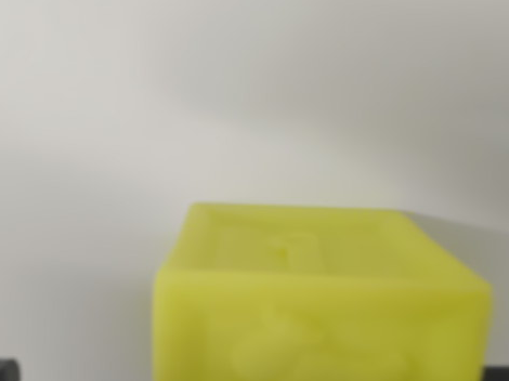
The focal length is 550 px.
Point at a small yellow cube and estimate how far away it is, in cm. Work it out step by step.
Location: (321, 333)
Endpoints: (154, 347), (483, 347)
Size in the image = 483 - 154 = 329 px
Physical size ~ 5.6 cm
Distance = focal length * physical size / size in the image = 550 * 5.6 / 329 = 9.4 cm
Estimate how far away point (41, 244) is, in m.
0.138
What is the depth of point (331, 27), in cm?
12.3
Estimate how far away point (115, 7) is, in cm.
12.3
